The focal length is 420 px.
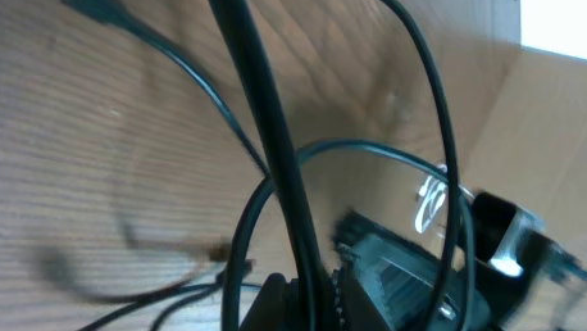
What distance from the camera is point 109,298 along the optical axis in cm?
21.8

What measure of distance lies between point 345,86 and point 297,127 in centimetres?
5.9

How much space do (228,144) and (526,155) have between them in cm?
74.7

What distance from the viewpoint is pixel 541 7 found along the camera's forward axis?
0.685 m

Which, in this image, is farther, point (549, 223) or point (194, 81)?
point (549, 223)

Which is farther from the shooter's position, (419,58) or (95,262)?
(419,58)

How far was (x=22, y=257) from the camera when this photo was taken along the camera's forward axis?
171 mm

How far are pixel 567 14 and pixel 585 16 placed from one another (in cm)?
2.7

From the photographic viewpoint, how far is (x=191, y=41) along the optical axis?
7.54 inches

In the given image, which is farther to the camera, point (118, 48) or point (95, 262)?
point (95, 262)

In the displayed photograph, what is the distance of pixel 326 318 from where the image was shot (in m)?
0.084

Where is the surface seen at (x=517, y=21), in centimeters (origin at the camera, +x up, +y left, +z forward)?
(26.5, -41.1, 73.4)

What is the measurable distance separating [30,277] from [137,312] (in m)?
0.075

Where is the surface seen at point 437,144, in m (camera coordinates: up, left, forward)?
(0.032, -0.215, 0.612)

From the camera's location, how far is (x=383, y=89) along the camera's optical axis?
38.3cm

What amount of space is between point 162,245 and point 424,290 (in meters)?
0.149

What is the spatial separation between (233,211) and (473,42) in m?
0.454

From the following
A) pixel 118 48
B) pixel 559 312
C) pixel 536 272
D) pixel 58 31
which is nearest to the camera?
pixel 58 31

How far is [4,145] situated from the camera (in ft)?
0.486

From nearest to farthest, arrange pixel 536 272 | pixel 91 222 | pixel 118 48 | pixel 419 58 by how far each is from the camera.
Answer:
pixel 118 48
pixel 91 222
pixel 536 272
pixel 419 58

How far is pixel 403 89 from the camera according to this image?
421mm

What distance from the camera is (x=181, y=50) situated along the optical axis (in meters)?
0.190

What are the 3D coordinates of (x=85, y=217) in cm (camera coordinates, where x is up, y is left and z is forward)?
(-2.3, 9.2, 18.7)
